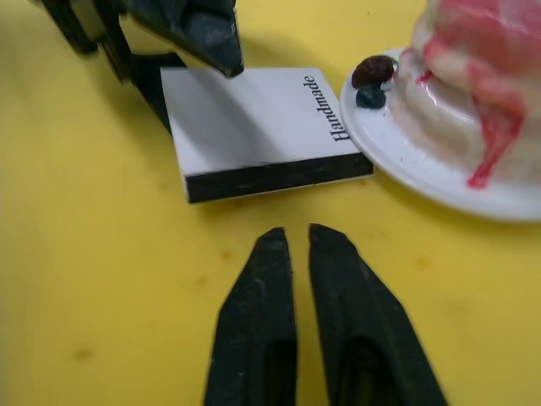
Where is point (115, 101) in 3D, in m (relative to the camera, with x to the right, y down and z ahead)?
(-0.081, -0.053, 0.174)

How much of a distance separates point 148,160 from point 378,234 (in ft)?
0.344

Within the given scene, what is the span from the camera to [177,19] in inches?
3.61

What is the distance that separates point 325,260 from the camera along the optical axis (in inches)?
3.14

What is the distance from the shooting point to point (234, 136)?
138 mm

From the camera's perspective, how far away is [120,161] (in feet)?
0.491

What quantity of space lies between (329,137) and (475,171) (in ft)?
0.196

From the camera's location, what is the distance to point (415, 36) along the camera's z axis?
0.133 m

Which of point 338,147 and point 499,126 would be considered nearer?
point 499,126

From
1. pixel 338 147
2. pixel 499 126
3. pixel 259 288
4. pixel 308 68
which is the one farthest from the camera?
pixel 308 68

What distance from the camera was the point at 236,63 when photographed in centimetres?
8.9

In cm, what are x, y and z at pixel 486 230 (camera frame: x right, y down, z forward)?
(8.9, 1.1, 13.4)

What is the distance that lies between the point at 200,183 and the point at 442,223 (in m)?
0.098

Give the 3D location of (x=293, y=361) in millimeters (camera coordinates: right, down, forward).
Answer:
(5, 31, 64)

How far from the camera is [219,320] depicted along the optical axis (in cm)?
6.8

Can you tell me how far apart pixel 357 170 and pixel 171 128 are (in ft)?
0.279

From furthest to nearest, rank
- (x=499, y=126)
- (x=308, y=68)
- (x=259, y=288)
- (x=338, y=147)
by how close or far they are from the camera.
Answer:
1. (x=308, y=68)
2. (x=338, y=147)
3. (x=499, y=126)
4. (x=259, y=288)

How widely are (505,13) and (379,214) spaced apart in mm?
77

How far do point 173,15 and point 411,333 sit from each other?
0.324 ft

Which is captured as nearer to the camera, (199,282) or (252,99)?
(199,282)

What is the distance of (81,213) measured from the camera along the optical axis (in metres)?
0.133

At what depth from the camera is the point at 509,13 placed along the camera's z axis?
97 millimetres
